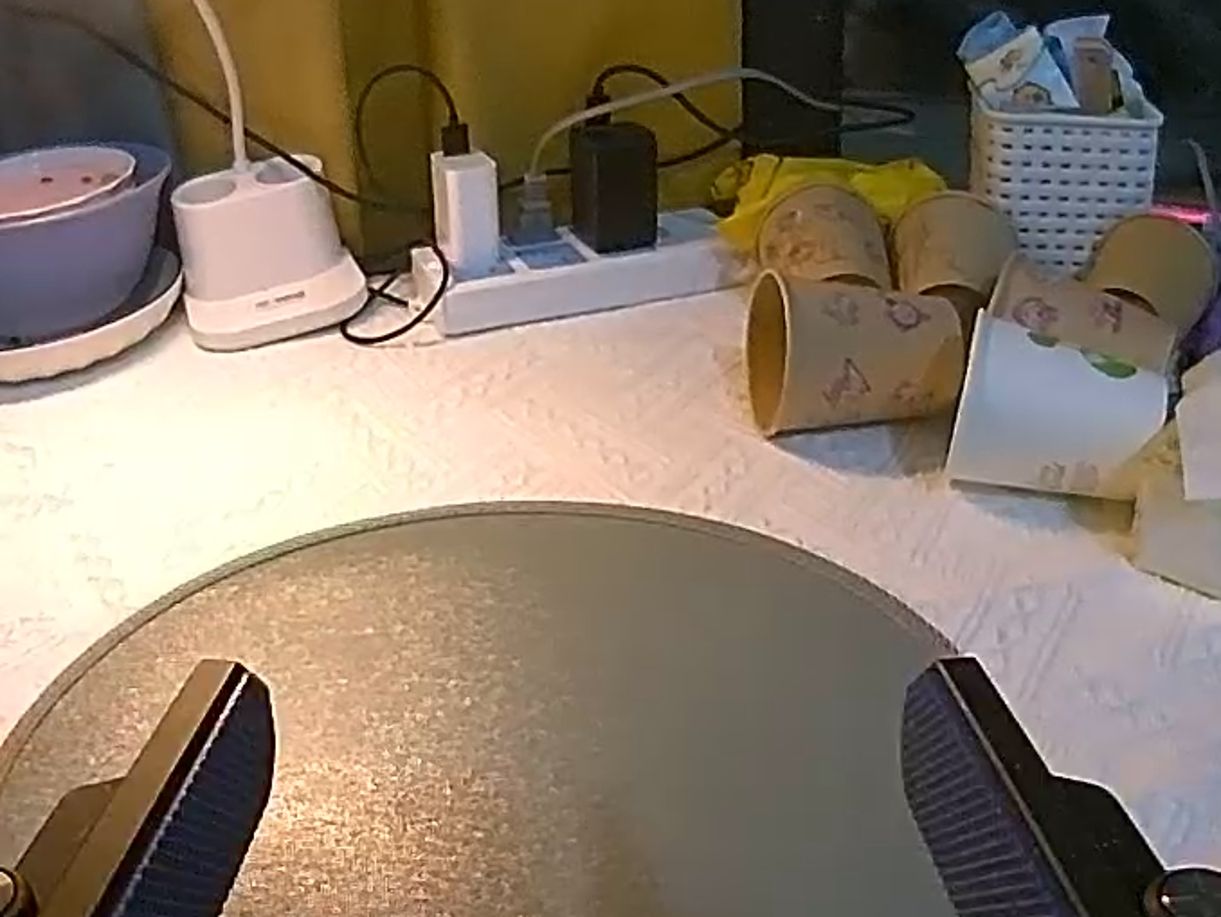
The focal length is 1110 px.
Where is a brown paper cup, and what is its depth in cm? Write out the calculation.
Location: (827, 350)
Edges: (843, 425), (864, 286)
Size in the image = √((864 - 843)² + (425 - 286)²) = 141 px
Actual size ≈ 5.9 cm
Distance = focal length × actual size / size in the image = 1110 × 5.9 / 141 = 46.4 cm
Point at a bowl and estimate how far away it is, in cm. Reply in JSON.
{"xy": [56, 269], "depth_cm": 53.5}
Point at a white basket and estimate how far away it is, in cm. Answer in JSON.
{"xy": [1067, 179], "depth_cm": 54.3}
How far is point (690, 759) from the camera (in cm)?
31.2
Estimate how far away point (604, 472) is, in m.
0.464
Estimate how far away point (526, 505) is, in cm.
43.7
